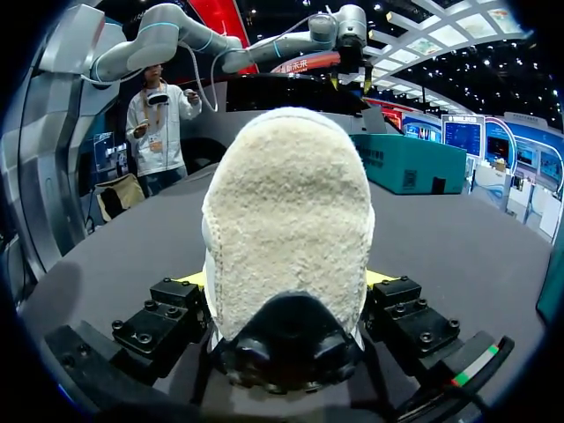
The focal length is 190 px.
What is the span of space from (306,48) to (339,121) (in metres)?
2.092

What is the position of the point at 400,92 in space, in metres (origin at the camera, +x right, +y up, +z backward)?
(4.019, 3.889, -4.819)

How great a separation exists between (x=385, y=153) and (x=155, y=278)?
0.515 meters

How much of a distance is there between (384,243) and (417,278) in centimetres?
7.0

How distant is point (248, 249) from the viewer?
0.198 feet

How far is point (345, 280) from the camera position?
0.061m

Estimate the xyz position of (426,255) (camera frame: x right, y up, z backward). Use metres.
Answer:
(0.166, -0.062, -0.168)

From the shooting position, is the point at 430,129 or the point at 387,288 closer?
the point at 387,288

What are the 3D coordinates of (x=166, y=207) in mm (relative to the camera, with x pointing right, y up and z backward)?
(-243, -10, -323)

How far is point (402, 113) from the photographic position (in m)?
4.938

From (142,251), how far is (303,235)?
22.7 cm

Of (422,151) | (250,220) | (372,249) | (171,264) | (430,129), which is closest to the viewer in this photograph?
(250,220)

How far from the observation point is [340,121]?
2.412 m

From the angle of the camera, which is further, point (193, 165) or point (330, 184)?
point (193, 165)

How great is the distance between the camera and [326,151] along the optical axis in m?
0.061

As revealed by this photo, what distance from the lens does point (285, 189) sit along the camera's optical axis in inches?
2.41

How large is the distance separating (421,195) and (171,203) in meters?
0.593

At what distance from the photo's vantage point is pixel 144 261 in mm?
162

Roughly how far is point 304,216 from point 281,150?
0.91 inches

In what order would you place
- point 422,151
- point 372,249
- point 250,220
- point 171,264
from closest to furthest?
point 250,220 < point 171,264 < point 372,249 < point 422,151

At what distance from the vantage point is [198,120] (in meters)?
2.289

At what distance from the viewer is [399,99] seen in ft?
16.127

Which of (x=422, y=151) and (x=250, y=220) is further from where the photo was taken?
(x=422, y=151)
